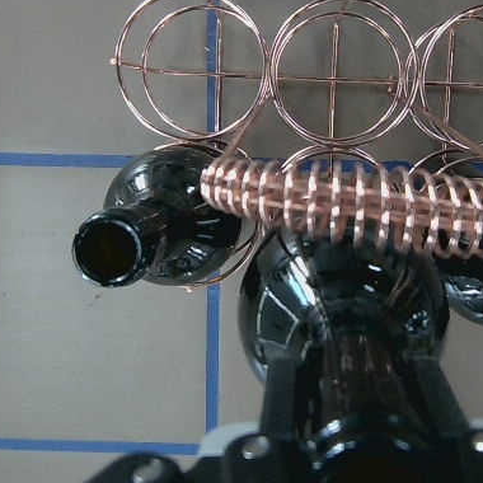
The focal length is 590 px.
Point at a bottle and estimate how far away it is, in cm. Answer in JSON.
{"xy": [155, 231], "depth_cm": 21.6}
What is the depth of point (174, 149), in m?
0.31
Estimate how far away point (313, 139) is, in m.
0.44
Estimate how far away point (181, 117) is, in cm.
45.3
